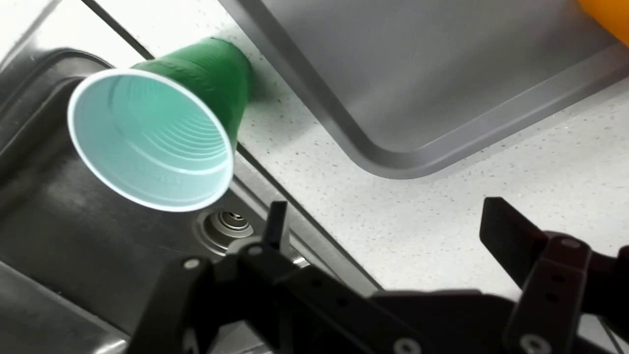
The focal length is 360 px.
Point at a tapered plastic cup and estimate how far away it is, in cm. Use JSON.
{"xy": [156, 112], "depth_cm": 25.5}
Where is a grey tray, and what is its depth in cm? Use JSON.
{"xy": [424, 76], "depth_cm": 28.0}
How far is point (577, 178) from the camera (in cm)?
32.5
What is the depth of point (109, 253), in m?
0.47
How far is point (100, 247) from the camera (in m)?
0.47
